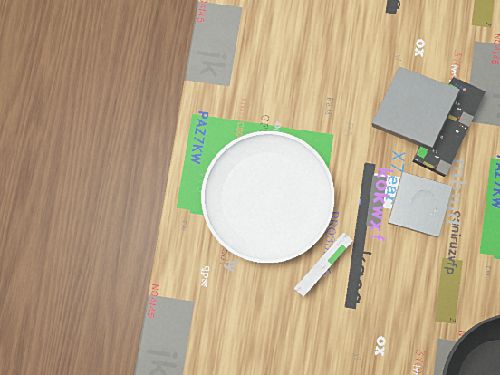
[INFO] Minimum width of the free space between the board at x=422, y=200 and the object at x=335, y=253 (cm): 4.9
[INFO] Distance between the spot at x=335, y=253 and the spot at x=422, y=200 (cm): 12.6
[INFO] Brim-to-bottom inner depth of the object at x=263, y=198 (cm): 1.9
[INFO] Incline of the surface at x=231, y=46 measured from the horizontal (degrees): 0
